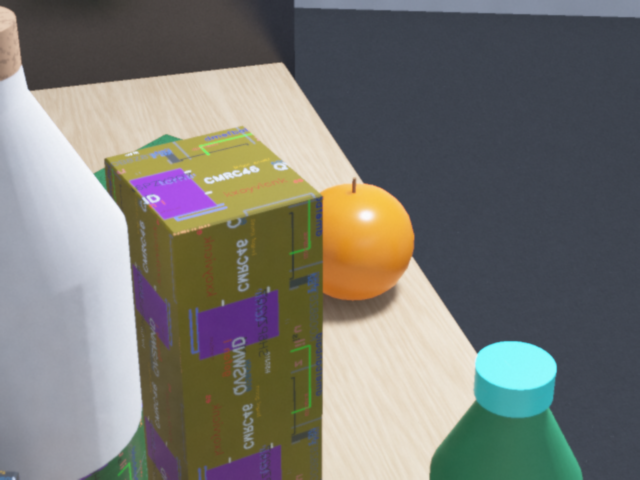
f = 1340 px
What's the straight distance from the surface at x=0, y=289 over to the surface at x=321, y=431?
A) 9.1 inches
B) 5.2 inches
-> A)
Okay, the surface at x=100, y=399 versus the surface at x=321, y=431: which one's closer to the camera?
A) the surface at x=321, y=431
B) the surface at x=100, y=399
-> B)
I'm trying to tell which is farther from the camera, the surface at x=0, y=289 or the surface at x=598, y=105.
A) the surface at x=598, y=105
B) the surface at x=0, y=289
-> A)
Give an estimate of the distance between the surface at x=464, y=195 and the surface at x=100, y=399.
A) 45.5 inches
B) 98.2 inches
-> B)
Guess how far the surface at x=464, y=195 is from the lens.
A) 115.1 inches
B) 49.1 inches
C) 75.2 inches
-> A)
